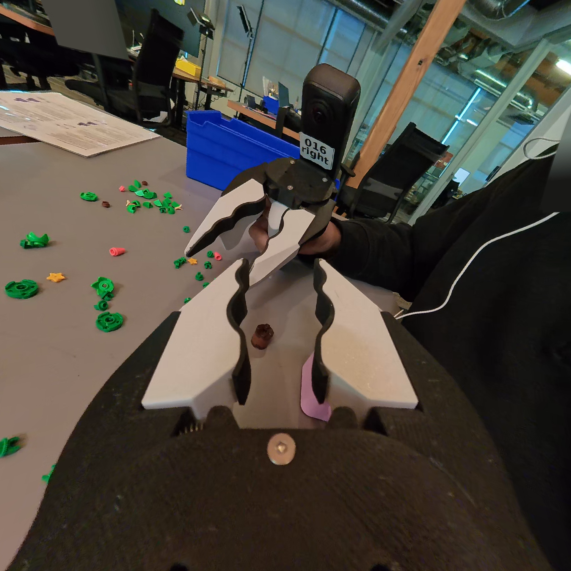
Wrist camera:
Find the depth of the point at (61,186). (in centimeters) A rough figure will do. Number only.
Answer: 28
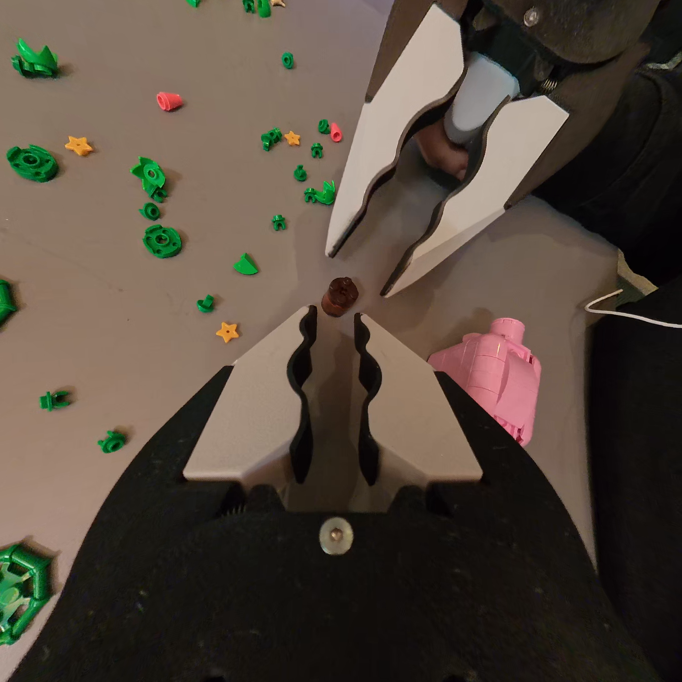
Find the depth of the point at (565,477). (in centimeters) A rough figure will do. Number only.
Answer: 19
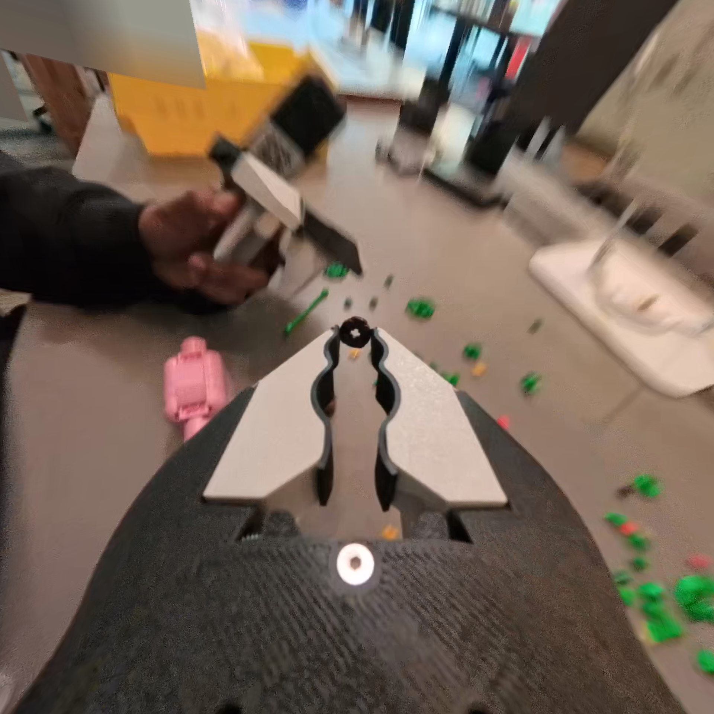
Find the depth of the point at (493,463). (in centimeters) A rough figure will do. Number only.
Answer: 7
